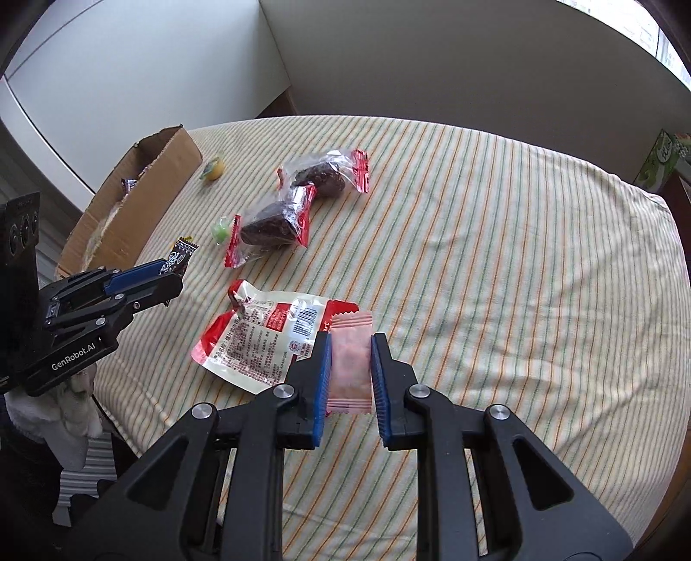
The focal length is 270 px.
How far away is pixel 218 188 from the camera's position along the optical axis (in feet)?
0.86

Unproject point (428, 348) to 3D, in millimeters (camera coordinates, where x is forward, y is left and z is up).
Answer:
(150, -49, -45)

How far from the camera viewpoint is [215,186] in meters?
0.27

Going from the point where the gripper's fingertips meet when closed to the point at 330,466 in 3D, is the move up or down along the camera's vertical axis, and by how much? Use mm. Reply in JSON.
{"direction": "down", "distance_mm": 78}

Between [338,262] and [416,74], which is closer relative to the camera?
[338,262]

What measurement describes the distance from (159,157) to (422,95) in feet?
2.04

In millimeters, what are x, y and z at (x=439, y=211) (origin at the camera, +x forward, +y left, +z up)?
(193, -71, 48)

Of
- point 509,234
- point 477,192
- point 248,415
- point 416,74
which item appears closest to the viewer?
point 248,415

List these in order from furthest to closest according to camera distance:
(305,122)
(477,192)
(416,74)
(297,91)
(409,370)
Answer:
(297,91), (416,74), (305,122), (477,192), (409,370)

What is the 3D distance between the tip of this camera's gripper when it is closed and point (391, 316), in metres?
0.05

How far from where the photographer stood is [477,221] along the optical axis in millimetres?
182

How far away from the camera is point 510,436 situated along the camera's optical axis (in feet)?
0.17

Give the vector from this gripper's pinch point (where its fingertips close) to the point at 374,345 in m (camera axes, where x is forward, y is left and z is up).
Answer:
(-0.021, -0.010, 0.006)

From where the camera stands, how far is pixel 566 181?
0.18m

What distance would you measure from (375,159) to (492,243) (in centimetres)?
13.0

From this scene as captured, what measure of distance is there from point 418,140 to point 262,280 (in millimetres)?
196

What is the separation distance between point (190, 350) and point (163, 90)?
0.51m

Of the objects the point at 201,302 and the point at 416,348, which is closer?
the point at 416,348

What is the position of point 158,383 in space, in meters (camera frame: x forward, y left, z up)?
(0.169, 0.159, -0.094)

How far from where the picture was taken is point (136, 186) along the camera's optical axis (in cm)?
21.6

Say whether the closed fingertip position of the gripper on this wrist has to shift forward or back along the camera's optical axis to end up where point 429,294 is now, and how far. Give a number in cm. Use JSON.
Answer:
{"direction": "forward", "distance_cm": 3.7}

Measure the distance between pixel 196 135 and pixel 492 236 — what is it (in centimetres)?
45.6

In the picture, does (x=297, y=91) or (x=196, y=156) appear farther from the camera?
(x=297, y=91)

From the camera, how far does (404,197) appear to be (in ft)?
0.68

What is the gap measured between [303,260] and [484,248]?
13.3 cm

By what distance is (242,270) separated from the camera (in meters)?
0.20

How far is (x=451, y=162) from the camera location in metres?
0.21
